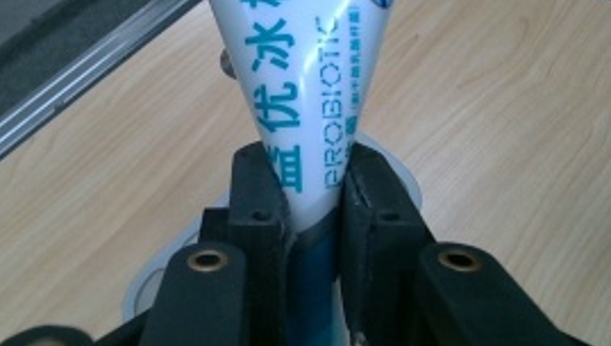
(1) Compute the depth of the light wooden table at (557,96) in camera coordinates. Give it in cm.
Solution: Approx. 40.5 cm
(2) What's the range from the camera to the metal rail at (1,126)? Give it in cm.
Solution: Approx. 110.9 cm
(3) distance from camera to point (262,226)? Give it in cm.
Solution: Approx. 7.7 cm
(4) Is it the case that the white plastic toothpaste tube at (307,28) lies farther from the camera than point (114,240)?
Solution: Nope
